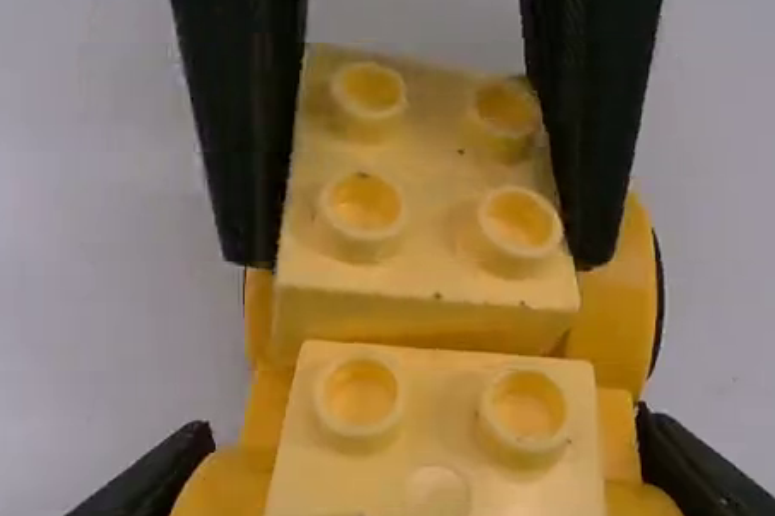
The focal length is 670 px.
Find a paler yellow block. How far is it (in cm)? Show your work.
Pixel: (437, 487)
Opposite edges: (272, 479), (601, 479)
Span in pixels = 601 - 272 = 329 px
Real span ~ 3.1 cm
Distance = focal length * real span / span in pixels = 670 * 3.1 / 329 = 6.3 cm
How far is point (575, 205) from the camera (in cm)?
7.6
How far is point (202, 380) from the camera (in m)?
0.113
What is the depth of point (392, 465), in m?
0.063
